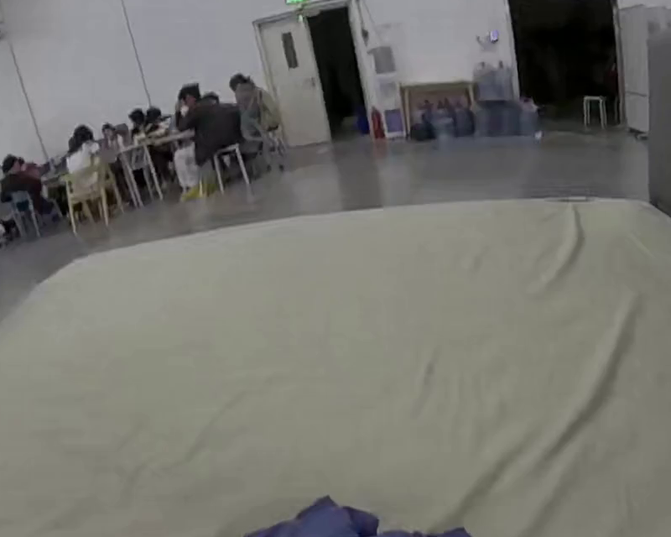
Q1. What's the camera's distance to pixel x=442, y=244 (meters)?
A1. 1.070m from the camera.

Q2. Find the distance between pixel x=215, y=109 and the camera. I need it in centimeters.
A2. Somewhere near 484.0cm.

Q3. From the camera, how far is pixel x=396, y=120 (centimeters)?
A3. 667.2cm.

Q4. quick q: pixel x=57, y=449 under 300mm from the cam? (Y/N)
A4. N

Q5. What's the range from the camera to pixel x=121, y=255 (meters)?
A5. Roughly 1.551m from the viewpoint.

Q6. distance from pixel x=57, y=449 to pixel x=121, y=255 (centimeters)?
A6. Around 106.2cm.

